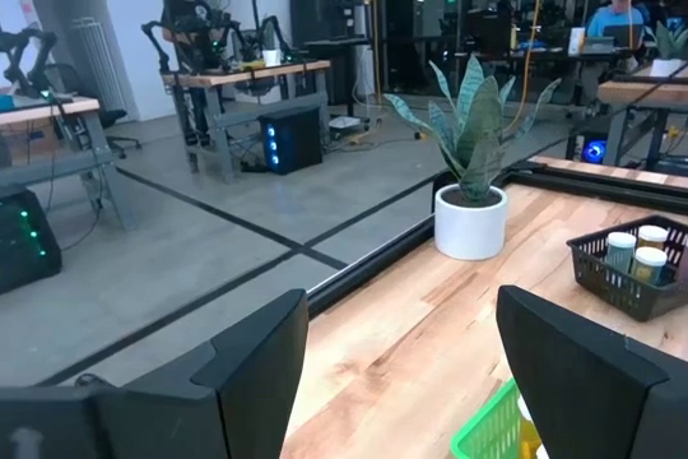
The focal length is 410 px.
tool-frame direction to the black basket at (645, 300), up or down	Down.
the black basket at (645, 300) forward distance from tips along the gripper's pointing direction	26.2 centimetres.
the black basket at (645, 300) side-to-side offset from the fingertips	Right: 26.9 centimetres.
